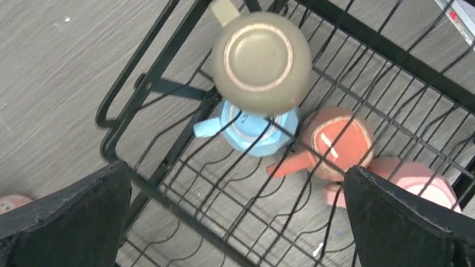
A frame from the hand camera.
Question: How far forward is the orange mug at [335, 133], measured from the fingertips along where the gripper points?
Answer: Counting only the direction the gripper points, the orange mug at [335, 133] is ahead of the jaw tips by 0.120 m.

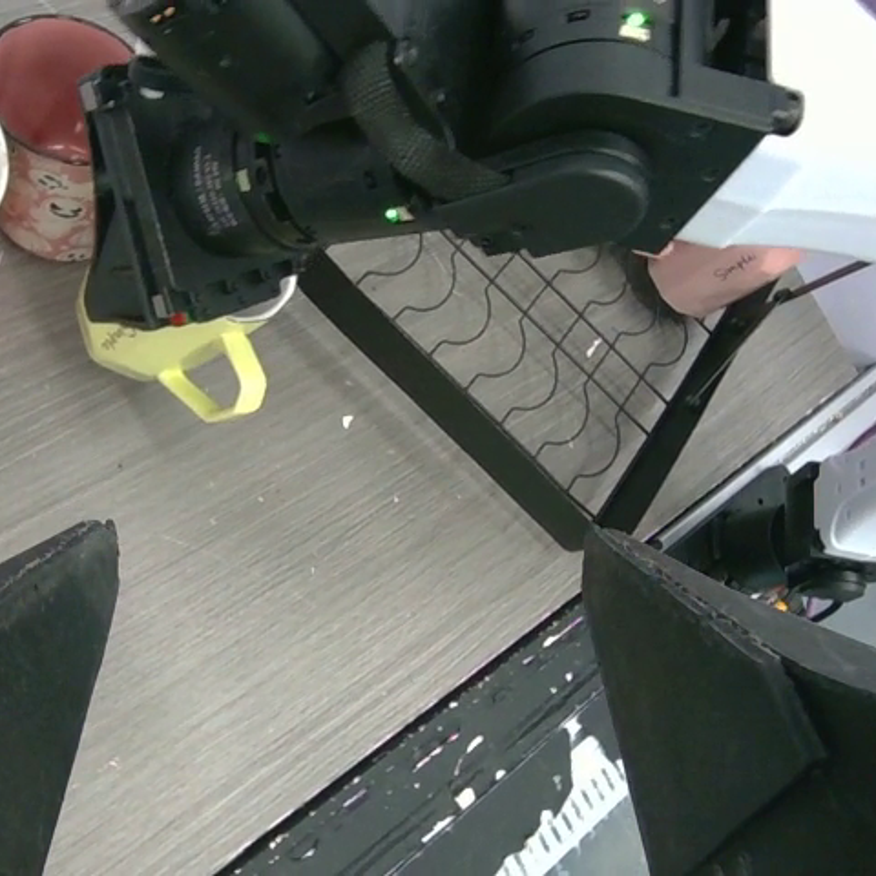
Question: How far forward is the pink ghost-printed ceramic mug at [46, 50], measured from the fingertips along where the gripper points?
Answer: Counting only the direction the gripper points, the pink ghost-printed ceramic mug at [46, 50] is ahead of the jaw tips by 0.328 m.

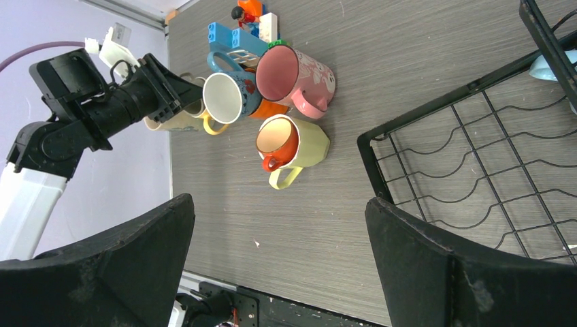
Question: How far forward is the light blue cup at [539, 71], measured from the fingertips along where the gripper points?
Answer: Counting only the direction the gripper points, the light blue cup at [539, 71] is ahead of the jaw tips by 0.189 m.

